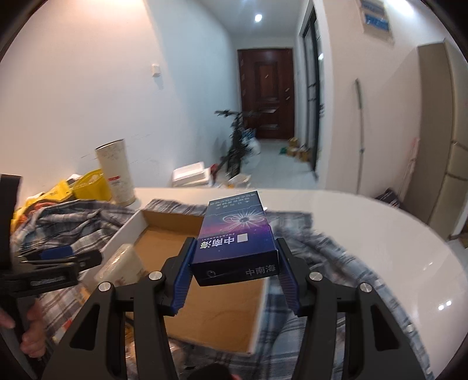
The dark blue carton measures 4.6 cm across.
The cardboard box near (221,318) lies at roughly 17.1 cm from the camera.
